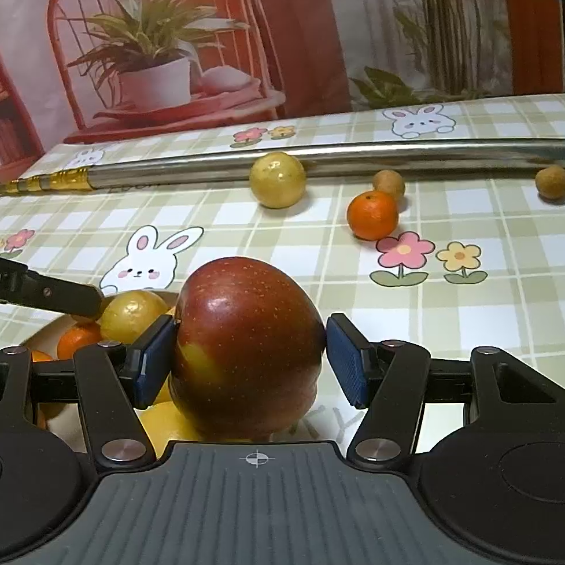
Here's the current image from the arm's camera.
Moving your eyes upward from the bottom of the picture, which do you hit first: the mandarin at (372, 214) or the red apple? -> The red apple
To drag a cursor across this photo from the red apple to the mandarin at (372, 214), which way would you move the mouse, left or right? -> Right
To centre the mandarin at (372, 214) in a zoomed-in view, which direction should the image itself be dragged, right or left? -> Left
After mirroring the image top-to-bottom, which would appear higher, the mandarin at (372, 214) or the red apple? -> The red apple
